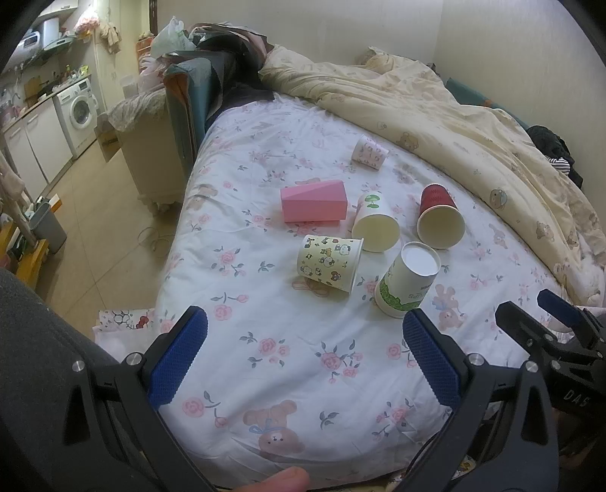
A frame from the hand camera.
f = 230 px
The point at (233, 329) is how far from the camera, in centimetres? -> 23.1cm
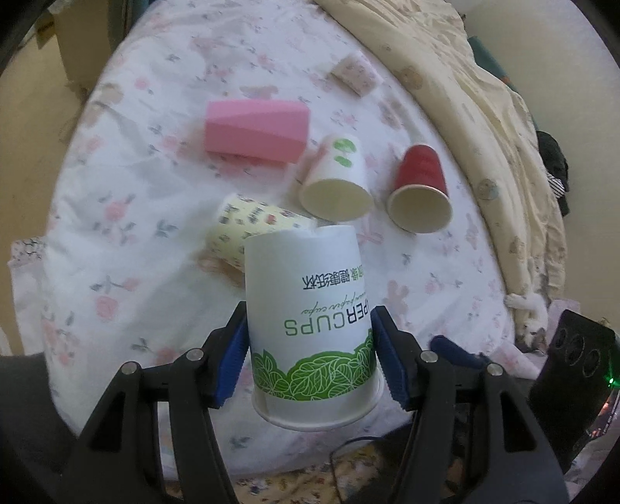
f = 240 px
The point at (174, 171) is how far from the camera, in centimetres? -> 18.9cm
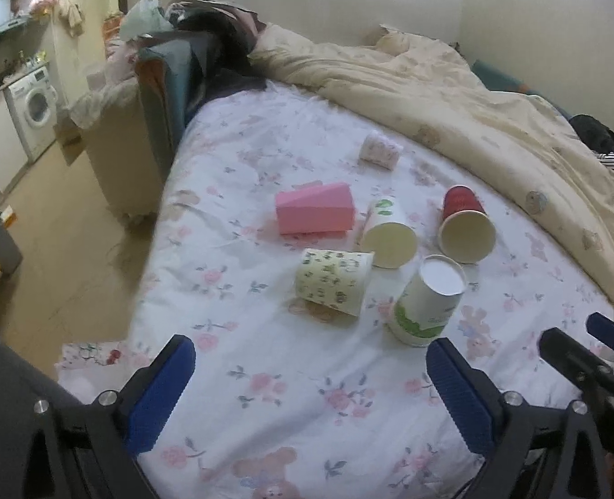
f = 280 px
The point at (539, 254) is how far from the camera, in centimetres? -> 37.1cm
